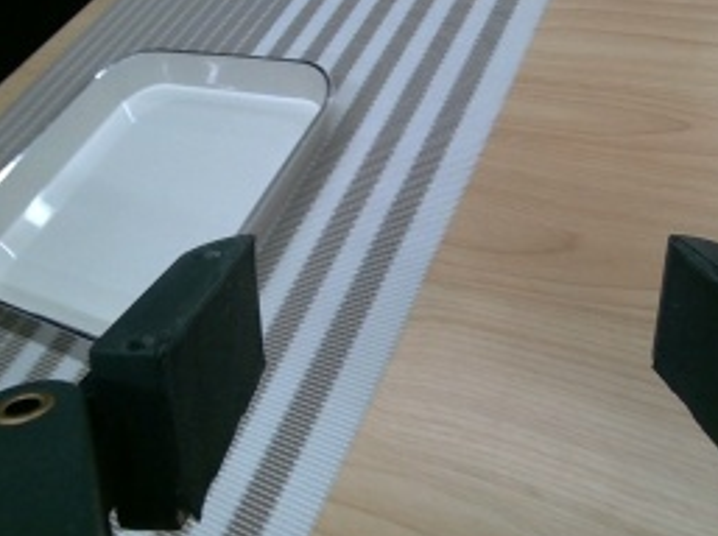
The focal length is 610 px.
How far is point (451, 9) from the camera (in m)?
0.306
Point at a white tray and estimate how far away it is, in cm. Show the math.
Pixel: (160, 168)
Edge pixels: (26, 311), (279, 58)
Apparent span = sqrt((279 - 26)^2 + (311 - 58)^2) = 358 px
Physical span: about 15.9 cm
Distance = focal length * physical span / apparent span = 610 * 15.9 / 358 = 27.1 cm
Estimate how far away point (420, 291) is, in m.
0.212
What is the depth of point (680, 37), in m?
0.254
